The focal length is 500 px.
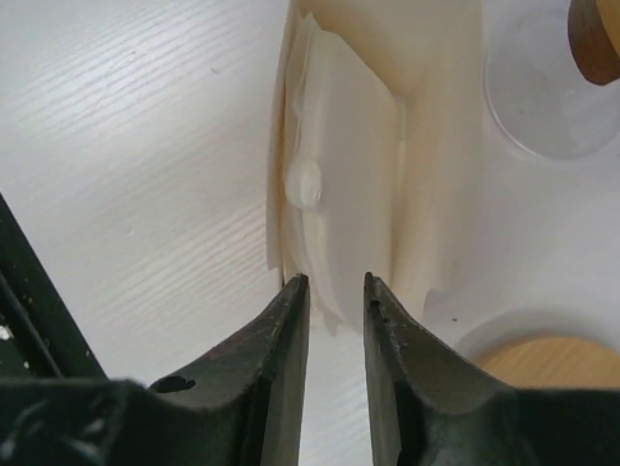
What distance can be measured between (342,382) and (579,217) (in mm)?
156

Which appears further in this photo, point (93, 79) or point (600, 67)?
point (93, 79)

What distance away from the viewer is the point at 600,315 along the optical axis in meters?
0.261

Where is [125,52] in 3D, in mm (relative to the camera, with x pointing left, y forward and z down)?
(96, 264, -94)

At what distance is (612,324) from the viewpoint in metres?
0.261

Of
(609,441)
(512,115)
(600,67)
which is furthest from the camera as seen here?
(512,115)

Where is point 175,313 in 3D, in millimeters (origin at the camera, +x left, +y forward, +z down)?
(69, 267, 42)

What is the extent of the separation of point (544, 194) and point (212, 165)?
0.178 metres

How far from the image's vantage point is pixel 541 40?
0.260 meters

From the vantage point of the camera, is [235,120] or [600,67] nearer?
[600,67]

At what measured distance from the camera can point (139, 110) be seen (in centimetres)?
26.5

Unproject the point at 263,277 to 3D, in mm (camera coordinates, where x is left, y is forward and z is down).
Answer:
(24, 265, 23)

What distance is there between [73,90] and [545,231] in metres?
0.260

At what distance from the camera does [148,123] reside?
0.265 metres

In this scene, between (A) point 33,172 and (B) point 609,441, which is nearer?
(B) point 609,441

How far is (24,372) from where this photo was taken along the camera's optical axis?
0.875 feet

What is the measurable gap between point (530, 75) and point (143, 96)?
0.206 metres

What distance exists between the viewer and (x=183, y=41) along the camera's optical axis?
264 mm

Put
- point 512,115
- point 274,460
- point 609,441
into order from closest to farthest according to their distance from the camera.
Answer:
1. point 609,441
2. point 274,460
3. point 512,115

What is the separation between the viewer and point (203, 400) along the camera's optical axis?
0.216 ft

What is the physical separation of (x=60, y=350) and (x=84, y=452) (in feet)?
0.880

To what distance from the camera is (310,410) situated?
0.872 ft

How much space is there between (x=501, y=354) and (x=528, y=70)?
0.151 meters
